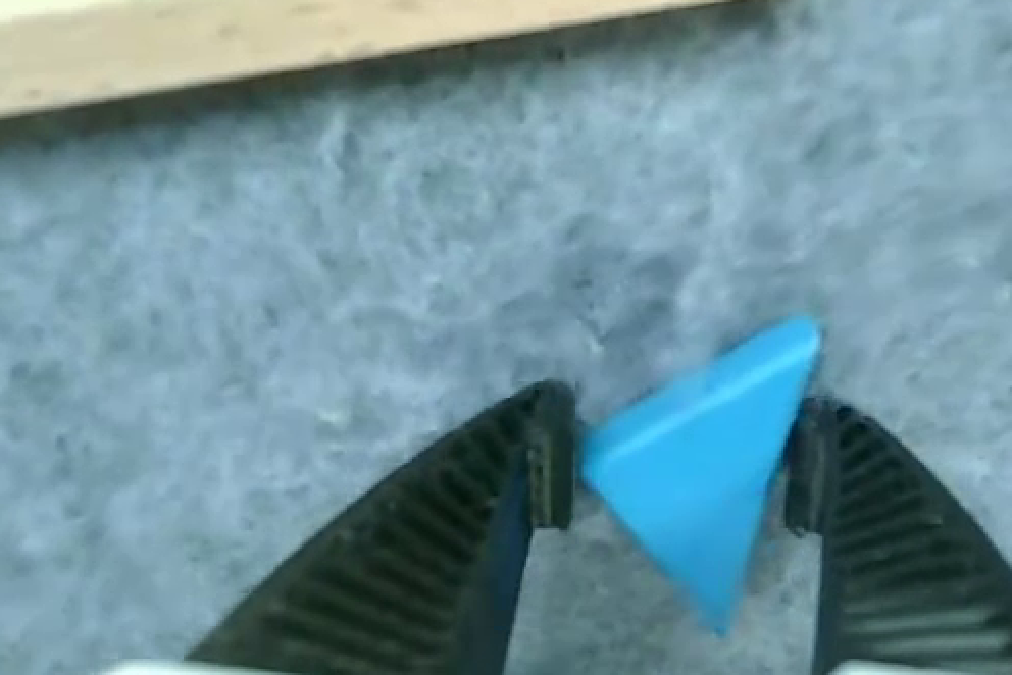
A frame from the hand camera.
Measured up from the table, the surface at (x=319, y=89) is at 0.0 in.
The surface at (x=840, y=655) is 1.6 in above the table.
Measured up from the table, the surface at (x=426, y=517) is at 0.9 in.
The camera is 4.0 in above the table.
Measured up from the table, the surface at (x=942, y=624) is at 1.4 in.
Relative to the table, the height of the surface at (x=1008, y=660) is 1.6 in.
